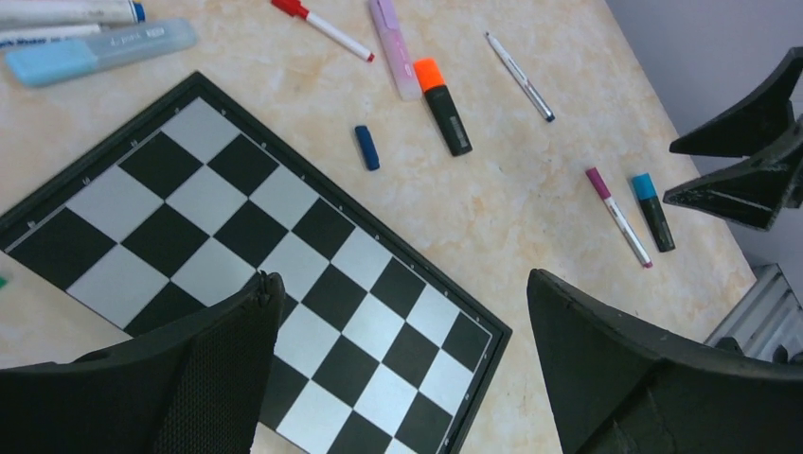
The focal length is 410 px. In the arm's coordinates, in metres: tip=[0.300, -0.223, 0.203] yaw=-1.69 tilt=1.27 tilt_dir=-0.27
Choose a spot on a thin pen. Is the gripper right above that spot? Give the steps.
Thin pen: at (519, 77)
Spot straight below the gripper: (314, 327)
Offset right in the image ≈ 0.227 m
Offset up in the image ≈ 0.312 m
Image right, in the arm's axes = (cos(yaw), sin(yaw)) = (cos(-1.69), sin(-1.69)) = (-0.119, -0.993)
Image up, in the arm's axes = (-sin(yaw), cos(yaw)) = (0.993, -0.119)
Move = offset right * image right + offset up * image up = 0.227 * (-0.119, -0.993) + 0.312 * (0.993, -0.119) = (0.283, -0.263) m
Goal = tip + move = (0.300, -0.223) + (0.283, -0.263) = (0.583, -0.486) m
Distance to move = sqrt(0.283^2 + (-0.263)^2) = 0.386 m
Lined up (within 0.02 m)? 0.386 >= 0.02, so no
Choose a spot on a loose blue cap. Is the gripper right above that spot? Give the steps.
Loose blue cap: at (366, 148)
Spot straight below the gripper: (314, 327)
Offset right in the image ≈ 0.039 m
Offset up in the image ≈ 0.162 m
Image right, in the arm's axes = (cos(yaw), sin(yaw)) = (cos(-1.69), sin(-1.69)) = (-0.119, -0.993)
Image up, in the arm's axes = (-sin(yaw), cos(yaw)) = (0.993, -0.119)
Move = offset right * image right + offset up * image up = 0.039 * (-0.119, -0.993) + 0.162 * (0.993, -0.119) = (0.156, -0.058) m
Goal = tip + move = (0.300, -0.223) + (0.156, -0.058) = (0.456, -0.281) m
Distance to move = sqrt(0.156^2 + (-0.058)^2) = 0.166 m
Lined up (within 0.02 m)? 0.166 >= 0.02, so no
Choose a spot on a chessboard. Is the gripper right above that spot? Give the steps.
Chessboard: at (237, 246)
Spot straight below the gripper: (314, 327)
Offset right in the image ≈ -0.056 m
Offset up in the image ≈ 0.049 m
Image right, in the arm's axes = (cos(yaw), sin(yaw)) = (cos(-1.69), sin(-1.69)) = (-0.119, -0.993)
Image up, in the arm's axes = (-sin(yaw), cos(yaw)) = (0.993, -0.119)
Move = offset right * image right + offset up * image up = -0.056 * (-0.119, -0.993) + 0.049 * (0.993, -0.119) = (0.055, 0.050) m
Goal = tip + move = (0.300, -0.223) + (0.055, 0.050) = (0.355, -0.173) m
Distance to move = sqrt(0.055^2 + 0.050^2) = 0.074 m
Lined up (within 0.02 m)? 0.074 >= 0.02, so no
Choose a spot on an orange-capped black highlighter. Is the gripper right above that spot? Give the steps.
Orange-capped black highlighter: at (441, 93)
Spot straight below the gripper: (314, 327)
Offset right in the image ≈ 0.111 m
Offset up in the image ≈ 0.240 m
Image right, in the arm's axes = (cos(yaw), sin(yaw)) = (cos(-1.69), sin(-1.69)) = (-0.119, -0.993)
Image up, in the arm's axes = (-sin(yaw), cos(yaw)) = (0.993, -0.119)
Move = offset right * image right + offset up * image up = 0.111 * (-0.119, -0.993) + 0.240 * (0.993, -0.119) = (0.225, -0.139) m
Goal = tip + move = (0.300, -0.223) + (0.225, -0.139) = (0.525, -0.362) m
Distance to move = sqrt(0.225^2 + (-0.139)^2) = 0.264 m
Lined up (within 0.02 m)? 0.264 >= 0.02, so no
